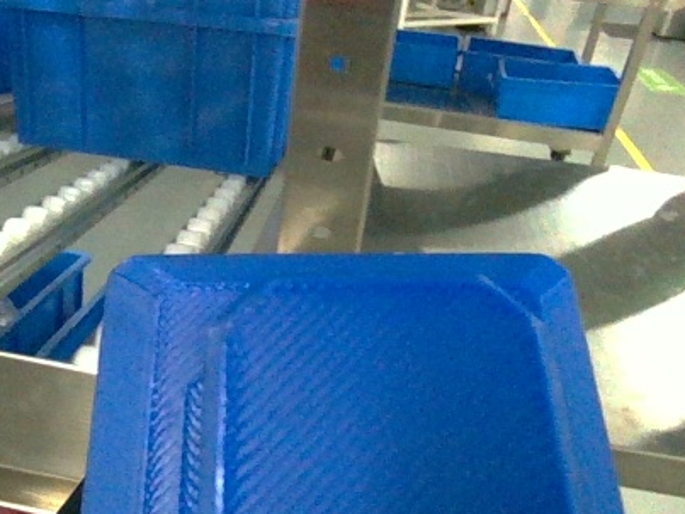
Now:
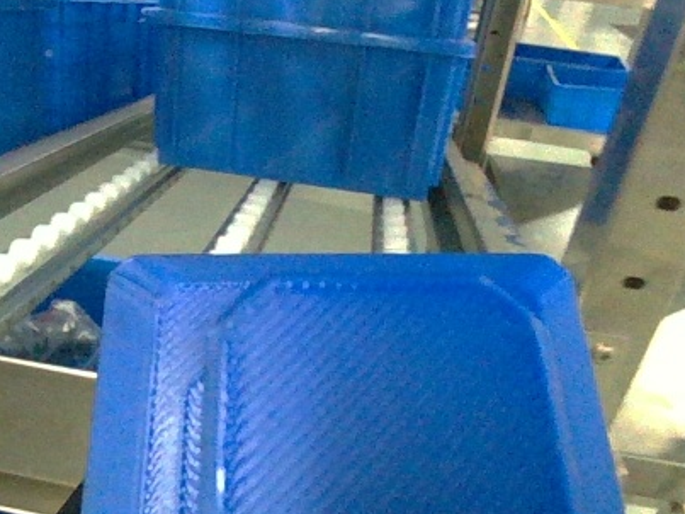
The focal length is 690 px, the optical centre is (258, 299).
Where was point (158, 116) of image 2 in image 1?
[16, 98]
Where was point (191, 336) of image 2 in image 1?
moved
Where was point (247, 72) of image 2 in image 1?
[92, 54]
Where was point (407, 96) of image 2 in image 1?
[243, 75]
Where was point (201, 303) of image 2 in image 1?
moved
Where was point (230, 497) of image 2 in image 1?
moved
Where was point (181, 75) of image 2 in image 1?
[31, 58]
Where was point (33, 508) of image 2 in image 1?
out of view
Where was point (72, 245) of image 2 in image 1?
out of view
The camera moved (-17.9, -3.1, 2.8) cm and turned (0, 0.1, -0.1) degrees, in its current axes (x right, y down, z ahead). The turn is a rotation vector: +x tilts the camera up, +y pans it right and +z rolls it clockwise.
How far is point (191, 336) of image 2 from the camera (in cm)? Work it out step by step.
In image 1: it moved, so can't triangulate
Estimated depth ~ 6.9 cm
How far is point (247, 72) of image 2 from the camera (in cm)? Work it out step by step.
In image 1: (92, 54)
Lens distortion: small
Corrected for the turn = (92, 54) rotated by (0, -0.1, 0.1) degrees = (91, 54)
Shift in x = 91 - 247 = -156 px
Pixels from centre = 91 - 258 = -167 px
Depth = (focal length * move right - pixels from centre * move ahead) / shift = (690 * (-17.9) - (-167) * 2.8) / (-156) = (-12351 - (-467.6)) / (-156) = -11883.4 / (-156) = 76.2 cm
